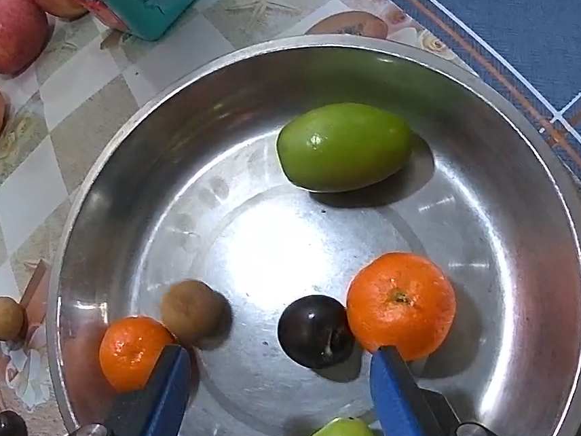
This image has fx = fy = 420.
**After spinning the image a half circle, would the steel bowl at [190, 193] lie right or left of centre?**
right

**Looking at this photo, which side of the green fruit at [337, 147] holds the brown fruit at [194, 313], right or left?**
left

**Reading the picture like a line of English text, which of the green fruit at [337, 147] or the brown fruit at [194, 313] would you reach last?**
the green fruit

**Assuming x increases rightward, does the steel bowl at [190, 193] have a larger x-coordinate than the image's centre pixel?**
no

